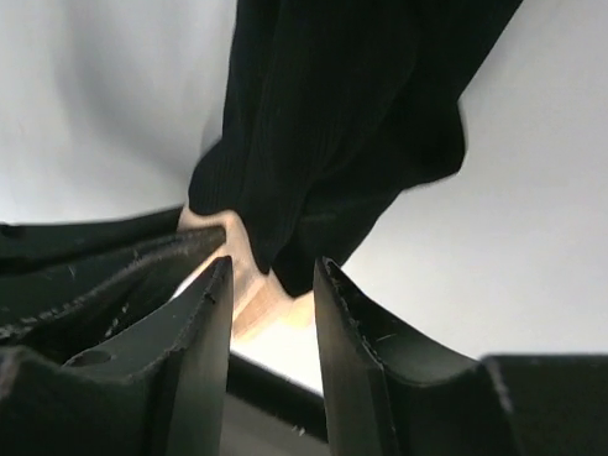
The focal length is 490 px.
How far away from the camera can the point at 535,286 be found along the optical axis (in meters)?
0.196

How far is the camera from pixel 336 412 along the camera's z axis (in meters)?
0.089

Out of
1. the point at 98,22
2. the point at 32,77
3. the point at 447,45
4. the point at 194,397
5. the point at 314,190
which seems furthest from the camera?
the point at 32,77

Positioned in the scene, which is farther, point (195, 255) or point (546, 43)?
point (195, 255)

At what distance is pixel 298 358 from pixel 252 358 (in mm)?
32

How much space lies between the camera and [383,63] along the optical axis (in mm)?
143

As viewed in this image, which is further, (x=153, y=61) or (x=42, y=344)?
(x=153, y=61)

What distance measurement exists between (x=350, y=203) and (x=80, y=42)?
14.5 cm

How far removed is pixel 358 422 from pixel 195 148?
0.177 metres

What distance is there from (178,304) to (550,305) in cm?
16.1

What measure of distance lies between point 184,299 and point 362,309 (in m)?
0.038

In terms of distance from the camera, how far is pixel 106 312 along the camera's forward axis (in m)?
0.168

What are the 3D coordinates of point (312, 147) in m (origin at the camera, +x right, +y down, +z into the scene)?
(0.002, -0.027, 0.161)

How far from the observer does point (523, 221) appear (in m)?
0.183

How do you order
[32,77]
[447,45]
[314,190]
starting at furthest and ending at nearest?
[32,77], [314,190], [447,45]

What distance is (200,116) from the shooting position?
208 mm

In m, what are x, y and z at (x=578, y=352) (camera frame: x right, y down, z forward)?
(0.114, 0.052, 0.207)

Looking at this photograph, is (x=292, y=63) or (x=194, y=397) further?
(x=292, y=63)

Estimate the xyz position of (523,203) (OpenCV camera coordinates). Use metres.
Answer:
(0.080, -0.009, 0.179)

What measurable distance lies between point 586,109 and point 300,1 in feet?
0.316

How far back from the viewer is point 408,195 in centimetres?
19.1

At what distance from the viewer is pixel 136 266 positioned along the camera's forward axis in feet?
0.596

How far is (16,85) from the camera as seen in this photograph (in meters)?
0.237
